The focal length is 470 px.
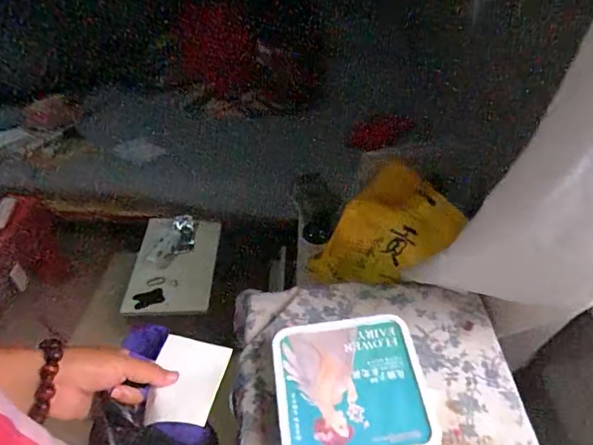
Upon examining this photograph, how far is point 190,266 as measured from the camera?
4.789ft

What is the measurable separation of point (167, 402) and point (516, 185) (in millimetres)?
425

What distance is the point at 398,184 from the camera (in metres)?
0.987

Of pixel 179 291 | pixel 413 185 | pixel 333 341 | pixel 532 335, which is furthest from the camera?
pixel 179 291

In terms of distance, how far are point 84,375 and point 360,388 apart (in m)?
0.325

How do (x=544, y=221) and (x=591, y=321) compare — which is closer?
(x=544, y=221)

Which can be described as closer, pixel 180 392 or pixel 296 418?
pixel 180 392

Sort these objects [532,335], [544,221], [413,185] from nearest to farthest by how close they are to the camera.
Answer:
[544,221] → [532,335] → [413,185]

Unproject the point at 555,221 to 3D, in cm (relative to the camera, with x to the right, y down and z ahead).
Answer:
(28.1, -0.1, 49.0)

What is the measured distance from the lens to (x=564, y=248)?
1.724 ft

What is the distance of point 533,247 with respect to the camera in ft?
1.793

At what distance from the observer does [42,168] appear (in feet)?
5.009

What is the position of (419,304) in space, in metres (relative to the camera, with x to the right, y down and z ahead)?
(0.207, 0.136, 0.773)

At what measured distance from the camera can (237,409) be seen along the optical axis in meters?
0.658

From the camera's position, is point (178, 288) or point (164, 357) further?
point (178, 288)

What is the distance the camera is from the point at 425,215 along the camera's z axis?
39.49 inches

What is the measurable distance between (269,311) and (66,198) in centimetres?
105.1

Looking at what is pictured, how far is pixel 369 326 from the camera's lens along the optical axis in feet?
2.169

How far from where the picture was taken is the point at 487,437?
0.614m

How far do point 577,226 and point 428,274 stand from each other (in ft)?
0.856

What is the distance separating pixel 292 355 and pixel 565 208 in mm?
386

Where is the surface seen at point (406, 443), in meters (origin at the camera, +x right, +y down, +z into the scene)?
(0.132, 0.266, 0.555)

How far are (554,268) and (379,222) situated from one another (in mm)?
516
